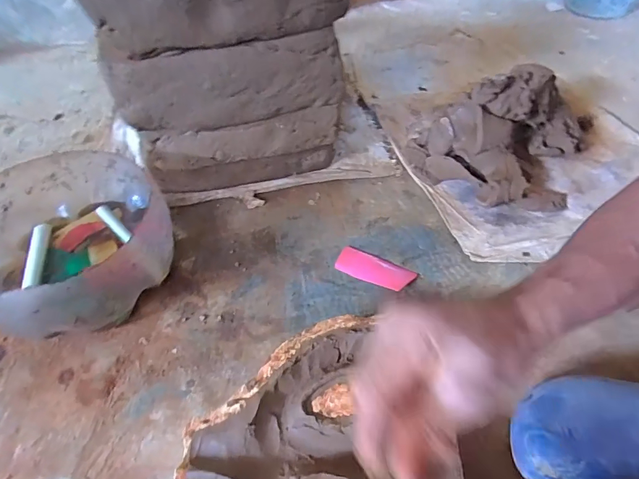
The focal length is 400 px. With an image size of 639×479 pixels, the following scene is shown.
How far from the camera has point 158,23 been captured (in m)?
0.439

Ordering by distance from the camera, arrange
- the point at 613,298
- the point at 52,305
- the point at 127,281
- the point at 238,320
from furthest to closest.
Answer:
the point at 238,320 > the point at 127,281 > the point at 52,305 > the point at 613,298

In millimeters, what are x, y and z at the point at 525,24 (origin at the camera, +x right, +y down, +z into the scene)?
(543, -566, 1056)

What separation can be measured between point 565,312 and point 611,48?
3.354 ft

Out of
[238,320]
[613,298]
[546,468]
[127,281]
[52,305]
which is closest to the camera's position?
[613,298]

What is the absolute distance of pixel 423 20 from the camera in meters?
1.117

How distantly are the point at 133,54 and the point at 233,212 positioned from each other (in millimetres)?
261

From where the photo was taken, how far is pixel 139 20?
432 millimetres

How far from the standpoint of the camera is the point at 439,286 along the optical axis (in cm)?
54.6

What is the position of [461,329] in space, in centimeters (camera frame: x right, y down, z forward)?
(8.5, 5.4, 23.9)

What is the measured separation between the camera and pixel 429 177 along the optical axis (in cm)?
68.1

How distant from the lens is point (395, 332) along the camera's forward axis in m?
0.238

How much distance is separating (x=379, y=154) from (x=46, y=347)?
1.892 feet

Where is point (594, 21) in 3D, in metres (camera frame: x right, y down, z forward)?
(0.729, -0.578, 1.060)

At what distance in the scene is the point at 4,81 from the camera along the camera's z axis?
96.5 centimetres

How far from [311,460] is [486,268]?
346 mm

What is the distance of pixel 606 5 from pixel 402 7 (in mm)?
531

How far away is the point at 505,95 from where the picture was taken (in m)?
0.635

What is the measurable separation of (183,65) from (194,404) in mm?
396

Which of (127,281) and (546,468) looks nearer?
(546,468)

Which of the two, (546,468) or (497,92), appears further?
(497,92)

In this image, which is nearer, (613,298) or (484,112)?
(613,298)

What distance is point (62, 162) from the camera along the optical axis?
55.3 centimetres
